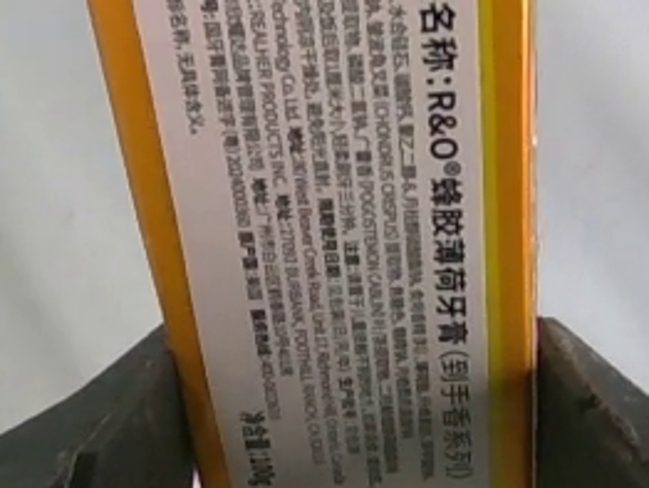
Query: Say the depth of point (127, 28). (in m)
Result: 0.106 m.
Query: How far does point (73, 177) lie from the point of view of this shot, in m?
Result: 0.361 m.
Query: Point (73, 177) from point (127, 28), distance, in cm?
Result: 26.6 cm.
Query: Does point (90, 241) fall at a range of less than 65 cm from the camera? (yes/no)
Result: Yes.
